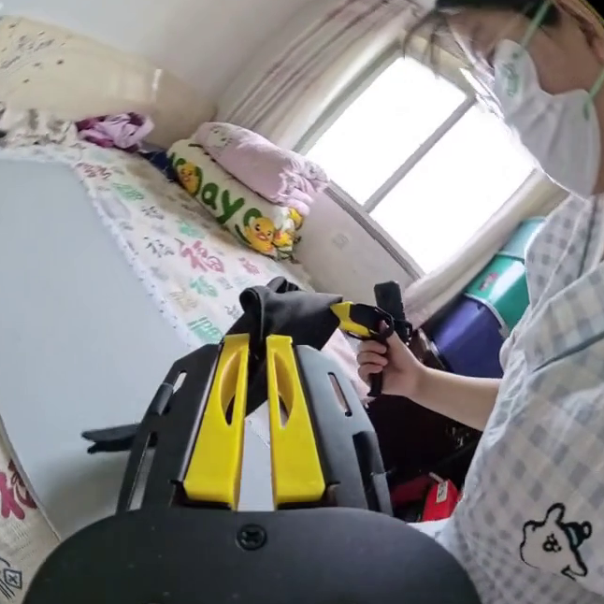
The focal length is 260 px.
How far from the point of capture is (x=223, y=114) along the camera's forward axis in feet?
6.695

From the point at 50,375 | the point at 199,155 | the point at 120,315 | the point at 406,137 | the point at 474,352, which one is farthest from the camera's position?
the point at 406,137

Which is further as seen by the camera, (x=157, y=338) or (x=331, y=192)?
(x=331, y=192)

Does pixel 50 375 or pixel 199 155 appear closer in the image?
pixel 50 375

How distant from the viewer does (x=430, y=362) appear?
1248 millimetres

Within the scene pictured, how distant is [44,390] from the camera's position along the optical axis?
0.999 ft

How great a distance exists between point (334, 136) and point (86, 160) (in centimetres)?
197.1

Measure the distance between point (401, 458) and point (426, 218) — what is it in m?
1.734

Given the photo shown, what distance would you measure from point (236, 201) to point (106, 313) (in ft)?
3.668

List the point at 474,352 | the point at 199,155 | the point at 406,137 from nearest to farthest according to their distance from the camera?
1. the point at 474,352
2. the point at 199,155
3. the point at 406,137

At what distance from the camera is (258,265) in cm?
150.7

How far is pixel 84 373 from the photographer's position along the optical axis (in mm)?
393

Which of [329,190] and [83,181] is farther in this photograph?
[329,190]

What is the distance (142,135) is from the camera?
142.6 cm

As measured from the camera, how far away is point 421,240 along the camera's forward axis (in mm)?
1998

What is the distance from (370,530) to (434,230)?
7.410ft

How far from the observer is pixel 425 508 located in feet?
3.044

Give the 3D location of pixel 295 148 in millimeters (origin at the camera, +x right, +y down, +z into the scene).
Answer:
(-11, -1383, 2168)

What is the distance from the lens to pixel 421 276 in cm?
193.0

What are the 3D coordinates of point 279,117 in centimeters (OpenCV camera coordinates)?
(-12.8, -152.3, 188.0)

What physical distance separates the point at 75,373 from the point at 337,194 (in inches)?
80.45

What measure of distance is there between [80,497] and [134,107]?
240.9cm

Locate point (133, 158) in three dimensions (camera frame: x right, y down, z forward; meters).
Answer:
(-1.097, -1.026, 1.411)
